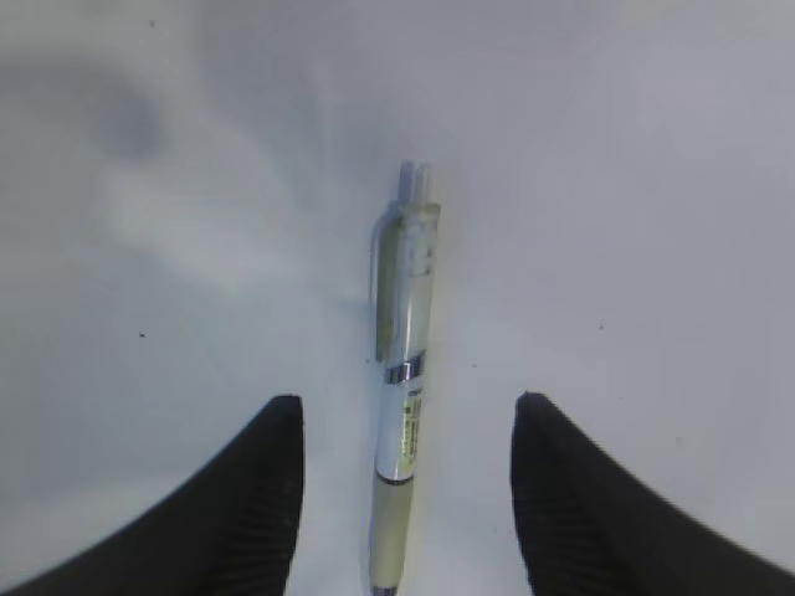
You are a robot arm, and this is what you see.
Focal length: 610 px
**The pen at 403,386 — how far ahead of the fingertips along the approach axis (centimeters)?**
~5.1 cm

